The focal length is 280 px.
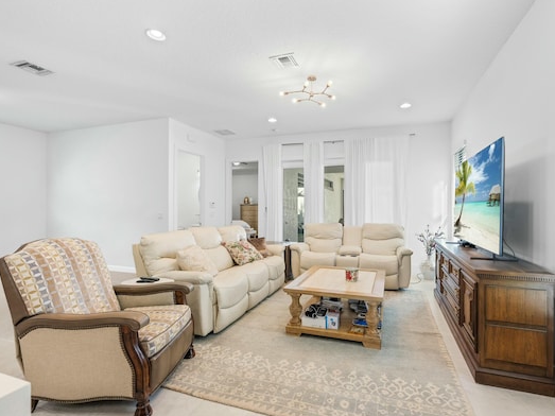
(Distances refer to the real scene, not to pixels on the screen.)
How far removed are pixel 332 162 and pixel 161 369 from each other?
4.84m

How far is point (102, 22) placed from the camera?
2.52 m

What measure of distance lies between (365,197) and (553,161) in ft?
12.0

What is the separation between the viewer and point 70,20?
252cm

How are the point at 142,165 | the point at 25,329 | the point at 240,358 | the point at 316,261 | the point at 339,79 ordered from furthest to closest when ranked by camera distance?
the point at 142,165
the point at 316,261
the point at 339,79
the point at 240,358
the point at 25,329

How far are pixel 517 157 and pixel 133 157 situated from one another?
18.4ft

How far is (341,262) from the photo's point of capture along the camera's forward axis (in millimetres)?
4315

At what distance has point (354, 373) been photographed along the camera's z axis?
2041mm

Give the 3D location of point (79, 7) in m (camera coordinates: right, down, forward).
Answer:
(-1.51, -1.54, 2.35)

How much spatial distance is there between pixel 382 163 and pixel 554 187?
11.9 ft

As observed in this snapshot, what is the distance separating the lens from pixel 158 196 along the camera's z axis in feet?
17.0

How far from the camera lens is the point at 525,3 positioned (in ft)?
6.71

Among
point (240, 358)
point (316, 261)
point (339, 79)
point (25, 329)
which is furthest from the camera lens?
point (316, 261)

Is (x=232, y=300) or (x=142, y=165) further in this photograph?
(x=142, y=165)

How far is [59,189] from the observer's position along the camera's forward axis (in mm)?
6111

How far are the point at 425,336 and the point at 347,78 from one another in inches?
117

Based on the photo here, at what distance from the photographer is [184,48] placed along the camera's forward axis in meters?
2.86

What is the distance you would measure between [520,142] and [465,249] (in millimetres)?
1132

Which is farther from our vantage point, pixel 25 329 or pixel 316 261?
pixel 316 261

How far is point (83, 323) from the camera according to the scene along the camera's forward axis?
170cm

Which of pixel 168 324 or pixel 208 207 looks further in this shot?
pixel 208 207

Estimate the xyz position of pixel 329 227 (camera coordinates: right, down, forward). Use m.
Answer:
(0.96, 0.35, 4.99)

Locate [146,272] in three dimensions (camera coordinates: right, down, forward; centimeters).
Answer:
(-125, 63, 288)
